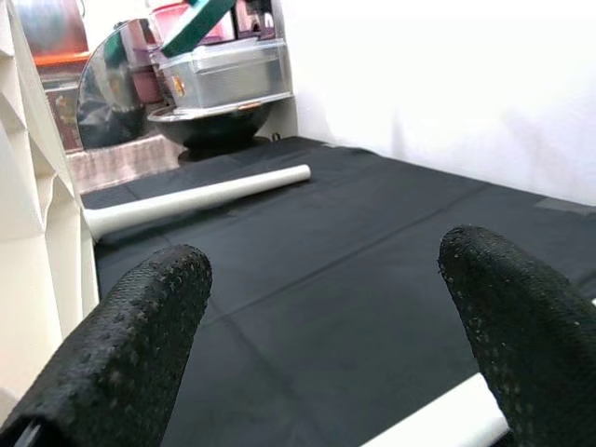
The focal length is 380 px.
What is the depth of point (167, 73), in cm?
108.0
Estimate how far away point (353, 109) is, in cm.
83.4
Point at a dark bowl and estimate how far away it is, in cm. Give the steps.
Location: (196, 130)
Edge pixels: (159, 129), (262, 125)
Size in the image = sqrt((262 - 159)^2 + (129 - 125)^2) = 103 px
Actual size: about 28.6 cm
Depth = focal length * actual size / size in the image = 380 * 28.6 / 103 = 105.5 cm
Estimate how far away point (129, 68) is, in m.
1.300
